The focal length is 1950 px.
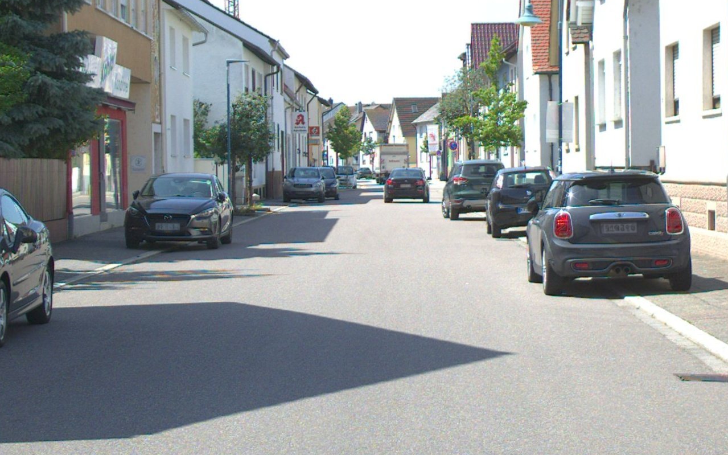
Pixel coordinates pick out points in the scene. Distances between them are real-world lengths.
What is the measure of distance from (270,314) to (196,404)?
7.30 m

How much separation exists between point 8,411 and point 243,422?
6.38 feet

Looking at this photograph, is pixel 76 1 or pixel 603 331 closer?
pixel 603 331

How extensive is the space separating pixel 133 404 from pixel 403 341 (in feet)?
15.7

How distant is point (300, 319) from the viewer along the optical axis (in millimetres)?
19073

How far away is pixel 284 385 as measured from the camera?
13.5 metres

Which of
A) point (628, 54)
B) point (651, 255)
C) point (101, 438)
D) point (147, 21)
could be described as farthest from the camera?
point (147, 21)

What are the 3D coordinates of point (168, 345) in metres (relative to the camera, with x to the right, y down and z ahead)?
(-1.67, 1.00, 16.67)

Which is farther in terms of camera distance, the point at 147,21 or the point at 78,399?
the point at 147,21

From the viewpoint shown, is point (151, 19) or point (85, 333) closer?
point (85, 333)

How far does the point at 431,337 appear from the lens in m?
17.1

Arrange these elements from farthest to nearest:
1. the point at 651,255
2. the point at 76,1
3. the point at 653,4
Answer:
the point at 653,4 → the point at 76,1 → the point at 651,255

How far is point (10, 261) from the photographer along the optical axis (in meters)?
16.9

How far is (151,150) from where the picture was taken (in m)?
57.1

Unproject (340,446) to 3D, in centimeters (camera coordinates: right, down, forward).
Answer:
(-13, 117, 1051)

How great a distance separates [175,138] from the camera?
195 ft

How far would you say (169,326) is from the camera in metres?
18.7

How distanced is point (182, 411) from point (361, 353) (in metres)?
3.70

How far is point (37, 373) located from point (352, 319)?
16.2 feet

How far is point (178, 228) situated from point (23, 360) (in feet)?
69.4

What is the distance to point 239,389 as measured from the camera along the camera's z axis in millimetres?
13223

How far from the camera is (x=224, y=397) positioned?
12754 millimetres

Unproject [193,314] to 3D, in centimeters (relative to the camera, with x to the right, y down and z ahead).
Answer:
(-175, 89, 2013)
